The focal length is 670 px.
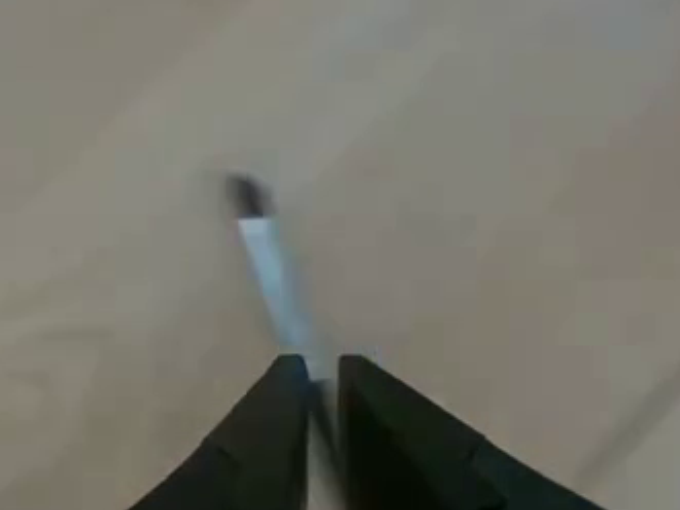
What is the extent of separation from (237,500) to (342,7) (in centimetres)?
13.8

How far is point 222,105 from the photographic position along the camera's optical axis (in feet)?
0.538

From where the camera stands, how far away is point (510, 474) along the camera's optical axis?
6.8 centimetres

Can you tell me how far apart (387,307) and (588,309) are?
48mm

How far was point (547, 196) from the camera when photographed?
0.556 feet

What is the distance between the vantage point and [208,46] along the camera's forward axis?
0.540 feet

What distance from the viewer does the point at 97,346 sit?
15.8cm

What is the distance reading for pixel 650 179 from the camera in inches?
6.76

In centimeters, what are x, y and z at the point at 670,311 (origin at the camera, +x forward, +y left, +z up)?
(17.0, -7.8, -1.4)

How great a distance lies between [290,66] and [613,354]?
0.343 feet

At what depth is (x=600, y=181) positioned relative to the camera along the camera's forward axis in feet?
0.560

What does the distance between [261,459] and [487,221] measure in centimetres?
11.3

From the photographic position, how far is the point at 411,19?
6.68 inches

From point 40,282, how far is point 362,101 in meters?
0.092

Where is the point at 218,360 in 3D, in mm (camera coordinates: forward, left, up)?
(160, 30, -26)

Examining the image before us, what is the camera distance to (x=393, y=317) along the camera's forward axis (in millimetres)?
164

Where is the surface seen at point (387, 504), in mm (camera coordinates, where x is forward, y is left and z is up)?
(79, -5, -29)

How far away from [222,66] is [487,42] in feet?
0.216
